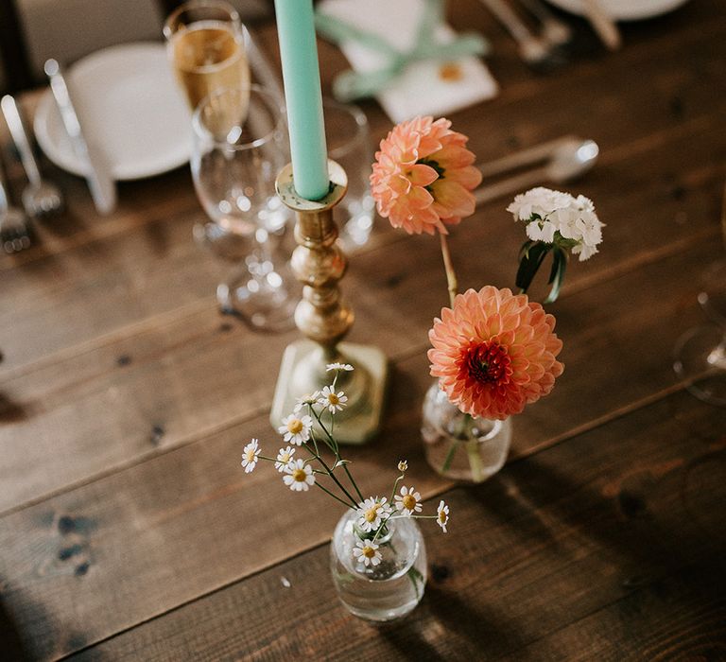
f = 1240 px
> I need the width of the small glass vase located at (381, 578). Report lengths in millimeters.
Just about 62mm.
> Measure the straight-line distance from the wine glass located at (246, 200) to the small glass vase located at (381, 578). Report lengths in millimeters.
My estimate is 310mm.
> I need the width of the silver knife located at (81, 144). Report lengths in millimeters.
Roughly 17mm.
> length the brass candlestick holder please
Report lengths in millimeters.
Somewhere around 199mm.
> Of the two, the wine glass located at (246, 200) and the small glass vase located at (381, 578), which one is farther back?
The wine glass is deeper.
> I want to know how far the brass candlestick holder is from the camera. Report lengths in millimeters.
It's 862mm away.
